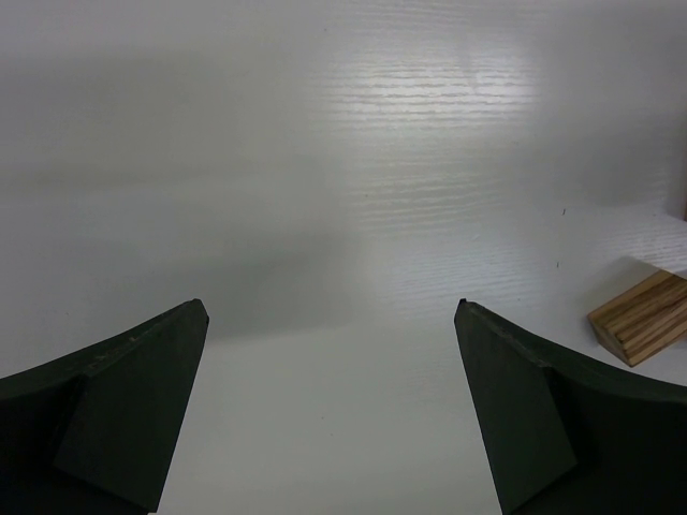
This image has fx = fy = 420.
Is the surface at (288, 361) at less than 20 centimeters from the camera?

No.

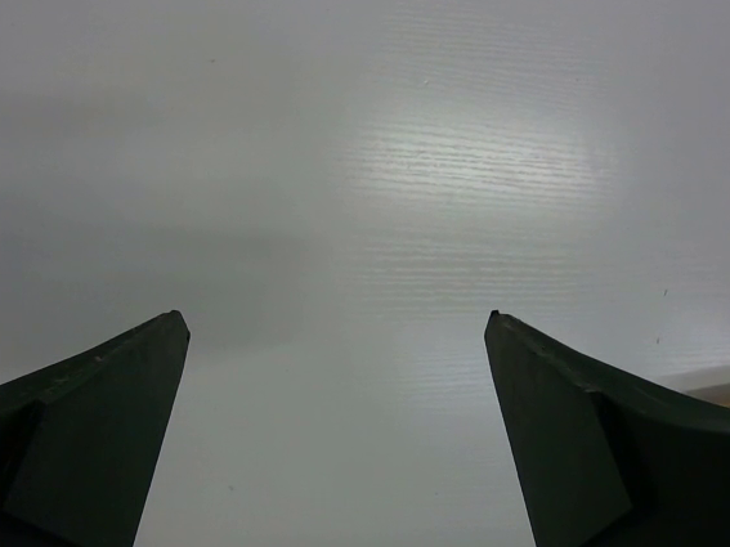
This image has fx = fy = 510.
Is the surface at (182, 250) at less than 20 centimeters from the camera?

No.

